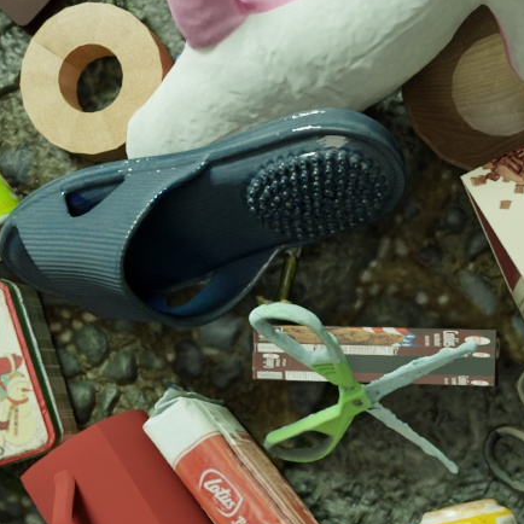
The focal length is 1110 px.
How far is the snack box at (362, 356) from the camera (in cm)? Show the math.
Opposite edges: (251, 351), (498, 359)
Physical size ~ 14.7 cm
Size in the image = sqrt((498 - 251)**2 + (359 - 351)**2) = 247 px
Distance from the camera = focal length * physical size / size in the image = 1110 * 14.7 / 247 = 66.1 cm
